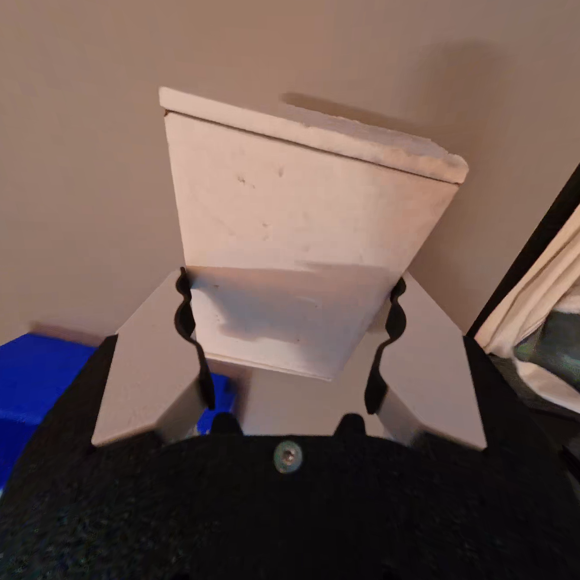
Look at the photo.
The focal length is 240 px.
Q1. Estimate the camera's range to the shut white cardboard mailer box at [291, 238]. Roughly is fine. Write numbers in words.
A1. one hundred seven millimetres

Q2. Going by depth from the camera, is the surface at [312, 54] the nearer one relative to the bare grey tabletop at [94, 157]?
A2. yes

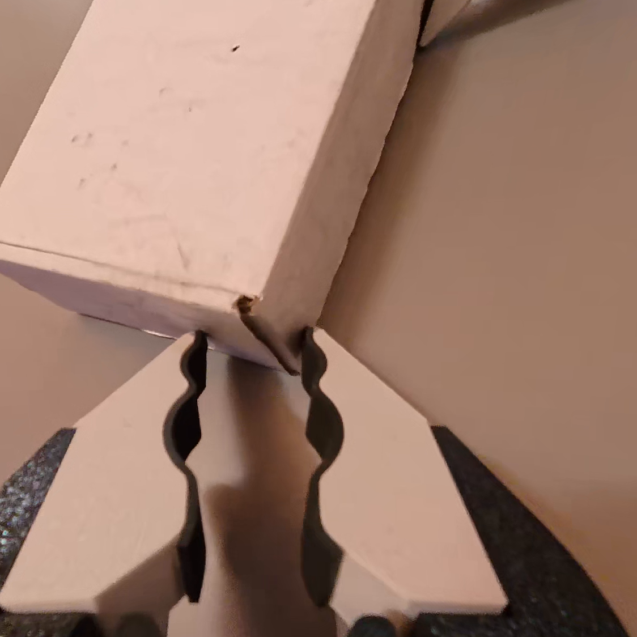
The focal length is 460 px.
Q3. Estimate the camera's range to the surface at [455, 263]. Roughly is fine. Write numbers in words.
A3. one hundred sixty-three millimetres

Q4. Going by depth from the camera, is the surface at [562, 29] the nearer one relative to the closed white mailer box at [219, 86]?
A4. no

